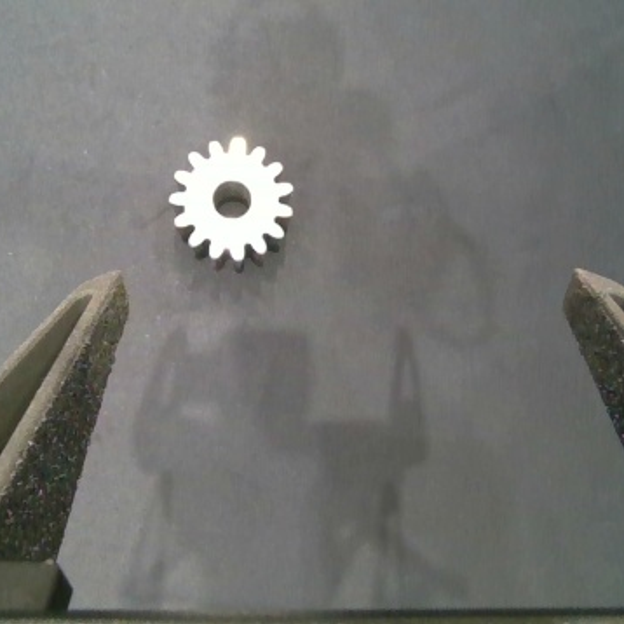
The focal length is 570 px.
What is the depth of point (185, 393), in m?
0.256
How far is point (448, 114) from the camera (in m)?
0.273
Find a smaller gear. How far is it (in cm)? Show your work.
Pixel: (229, 229)
Edge pixels: (192, 168), (277, 240)
Size in the image = √((277 − 192)² + (240 − 168)²) = 111 px
Actual size ≈ 4.5 cm
Distance = focal length × actual size / size in the image = 570 × 4.5 / 111 = 23.1 cm
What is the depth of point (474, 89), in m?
0.275
